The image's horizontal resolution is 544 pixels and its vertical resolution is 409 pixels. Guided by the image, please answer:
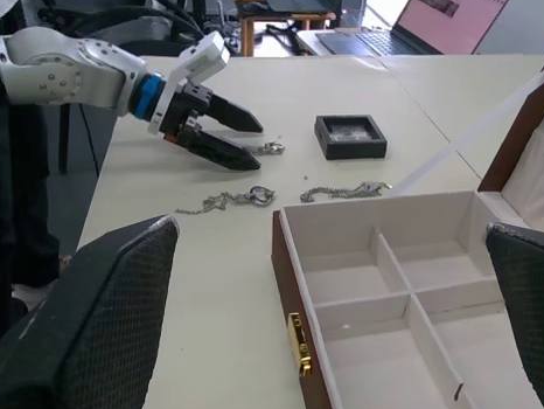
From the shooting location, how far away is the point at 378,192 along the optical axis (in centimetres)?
44.7

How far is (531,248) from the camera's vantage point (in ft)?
0.273

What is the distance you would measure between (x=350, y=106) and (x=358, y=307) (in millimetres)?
360

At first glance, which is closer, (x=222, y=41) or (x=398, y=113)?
(x=222, y=41)

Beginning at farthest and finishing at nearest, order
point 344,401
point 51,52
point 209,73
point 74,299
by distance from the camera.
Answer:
point 209,73 → point 51,52 → point 344,401 → point 74,299

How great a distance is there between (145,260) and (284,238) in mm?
239

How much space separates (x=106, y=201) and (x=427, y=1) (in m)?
1.006

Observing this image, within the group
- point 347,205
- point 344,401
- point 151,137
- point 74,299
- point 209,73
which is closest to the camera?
point 74,299

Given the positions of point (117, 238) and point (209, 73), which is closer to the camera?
point (117, 238)

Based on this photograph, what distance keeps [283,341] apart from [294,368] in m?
0.021

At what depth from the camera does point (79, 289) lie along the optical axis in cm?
6.8

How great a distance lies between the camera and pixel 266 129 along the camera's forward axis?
54.8 centimetres

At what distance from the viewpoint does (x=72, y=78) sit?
41.9cm

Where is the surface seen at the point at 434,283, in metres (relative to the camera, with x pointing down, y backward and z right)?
(0.061, -0.346, 0.125)

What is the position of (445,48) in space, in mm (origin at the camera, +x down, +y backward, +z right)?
(-379, -1082, 422)

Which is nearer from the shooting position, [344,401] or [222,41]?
[344,401]

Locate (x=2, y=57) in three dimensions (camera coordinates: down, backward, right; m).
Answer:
(-0.126, -0.400, -0.230)

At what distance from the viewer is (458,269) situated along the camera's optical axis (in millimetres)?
357

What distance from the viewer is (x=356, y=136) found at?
0.520m

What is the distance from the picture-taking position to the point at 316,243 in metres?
0.355

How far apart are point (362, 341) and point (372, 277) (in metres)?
0.060

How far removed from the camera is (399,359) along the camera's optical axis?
292 millimetres

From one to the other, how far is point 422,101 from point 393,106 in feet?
0.169
